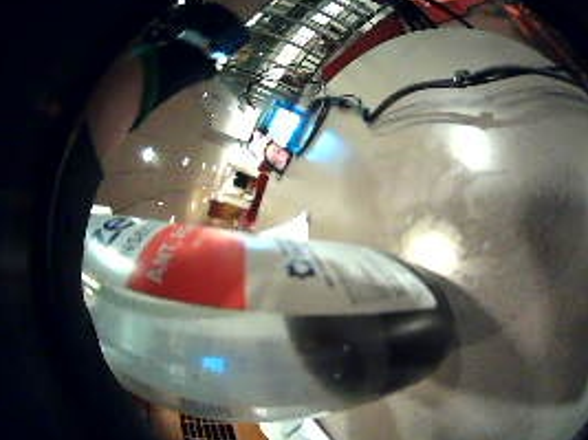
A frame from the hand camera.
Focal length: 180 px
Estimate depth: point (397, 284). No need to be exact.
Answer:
61 mm
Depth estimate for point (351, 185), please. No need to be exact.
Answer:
189 mm
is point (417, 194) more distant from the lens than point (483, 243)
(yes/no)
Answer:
Yes
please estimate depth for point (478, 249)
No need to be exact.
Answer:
51 mm
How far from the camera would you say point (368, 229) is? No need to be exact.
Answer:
147 mm
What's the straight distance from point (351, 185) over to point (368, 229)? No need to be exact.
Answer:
63 mm
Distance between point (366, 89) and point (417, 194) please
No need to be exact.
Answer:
185 mm
